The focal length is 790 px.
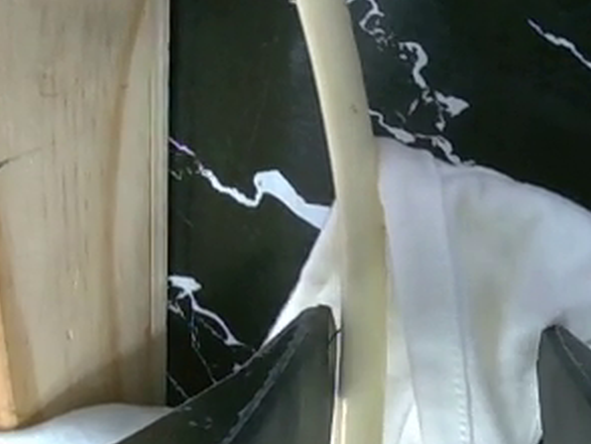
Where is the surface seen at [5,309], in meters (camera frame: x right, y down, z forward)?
(-0.060, 0.019, 0.178)

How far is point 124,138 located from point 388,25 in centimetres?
6.7

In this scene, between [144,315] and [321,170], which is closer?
[321,170]

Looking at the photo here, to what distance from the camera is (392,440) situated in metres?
0.16

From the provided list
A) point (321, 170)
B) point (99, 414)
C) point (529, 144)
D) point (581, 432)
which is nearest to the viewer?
point (581, 432)

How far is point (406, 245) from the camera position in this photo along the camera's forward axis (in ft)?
0.46

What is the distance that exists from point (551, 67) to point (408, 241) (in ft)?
0.14

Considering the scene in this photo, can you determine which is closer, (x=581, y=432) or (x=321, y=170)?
(x=581, y=432)

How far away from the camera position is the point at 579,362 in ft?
0.38

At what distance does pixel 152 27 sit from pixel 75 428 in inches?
3.75

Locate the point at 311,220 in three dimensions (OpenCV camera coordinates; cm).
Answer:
(0.4, 0.0, 18.7)

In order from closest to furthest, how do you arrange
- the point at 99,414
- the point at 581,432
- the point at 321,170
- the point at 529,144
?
the point at 581,432 < the point at 529,144 < the point at 321,170 < the point at 99,414

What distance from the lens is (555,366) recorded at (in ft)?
0.39

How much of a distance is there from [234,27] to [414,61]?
1.71 inches

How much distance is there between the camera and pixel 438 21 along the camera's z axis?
5.88 inches

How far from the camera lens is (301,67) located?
172 millimetres

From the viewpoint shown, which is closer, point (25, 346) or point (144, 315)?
point (25, 346)

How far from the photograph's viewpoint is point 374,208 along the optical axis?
5.44 inches

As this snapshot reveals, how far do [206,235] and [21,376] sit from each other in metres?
0.05

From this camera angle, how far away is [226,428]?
0.10 meters

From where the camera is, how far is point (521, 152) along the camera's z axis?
0.15m

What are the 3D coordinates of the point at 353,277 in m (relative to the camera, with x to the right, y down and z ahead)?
(0.011, 0.010, 0.144)
